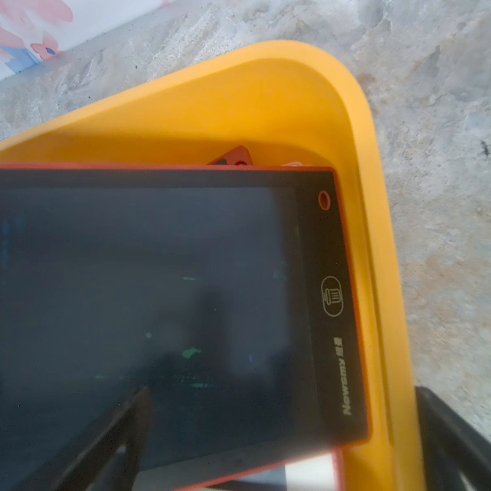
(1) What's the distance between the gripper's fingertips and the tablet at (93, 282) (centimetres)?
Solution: 9.4
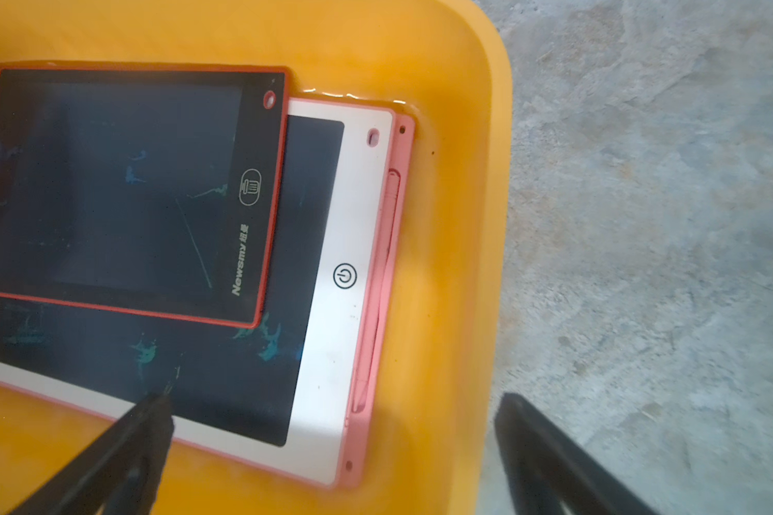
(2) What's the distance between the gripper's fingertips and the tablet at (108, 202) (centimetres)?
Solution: 19.0
